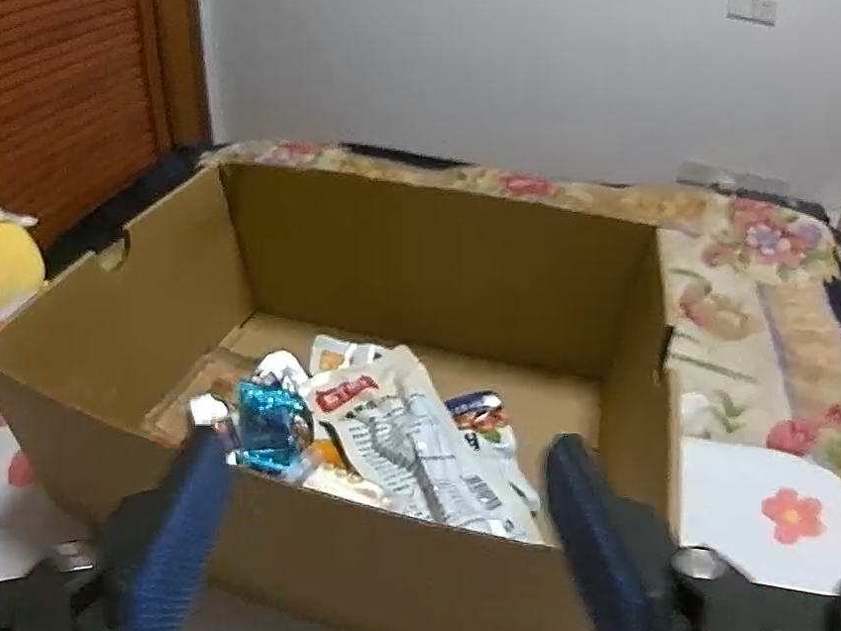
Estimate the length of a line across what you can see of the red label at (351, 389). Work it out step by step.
Real span ≈ 3.6 cm
Edge pixels: (317, 406), (372, 379)
Apparent span = √((372 − 317)² + (406 − 379)²) = 61 px
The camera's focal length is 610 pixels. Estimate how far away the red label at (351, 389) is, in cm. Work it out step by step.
Distance = focal length × real span ÷ apparent span = 610 × 3.6 ÷ 61 = 36.0 cm
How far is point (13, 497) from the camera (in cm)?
30.7
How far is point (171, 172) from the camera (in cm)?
120.4
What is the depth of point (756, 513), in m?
0.29
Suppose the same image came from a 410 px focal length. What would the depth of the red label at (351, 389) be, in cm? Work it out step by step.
Distance = focal length × real span ÷ apparent span = 410 × 3.6 ÷ 61 = 24.2 cm
